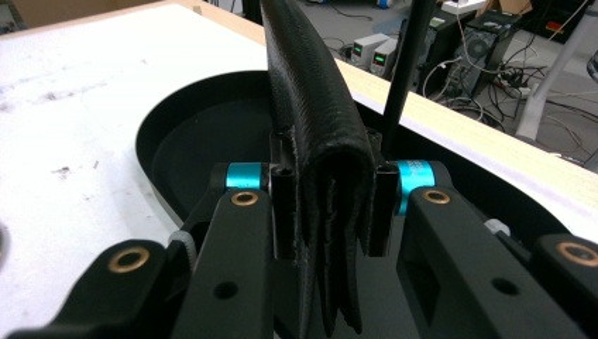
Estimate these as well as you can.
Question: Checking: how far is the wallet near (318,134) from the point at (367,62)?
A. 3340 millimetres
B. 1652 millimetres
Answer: B. 1652 millimetres

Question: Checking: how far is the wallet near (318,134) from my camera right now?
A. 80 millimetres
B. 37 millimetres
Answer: A. 80 millimetres

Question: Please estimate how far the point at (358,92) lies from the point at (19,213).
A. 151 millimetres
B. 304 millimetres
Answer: B. 304 millimetres

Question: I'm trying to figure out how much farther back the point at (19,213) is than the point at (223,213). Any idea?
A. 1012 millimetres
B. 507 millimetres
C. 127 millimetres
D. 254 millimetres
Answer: C. 127 millimetres

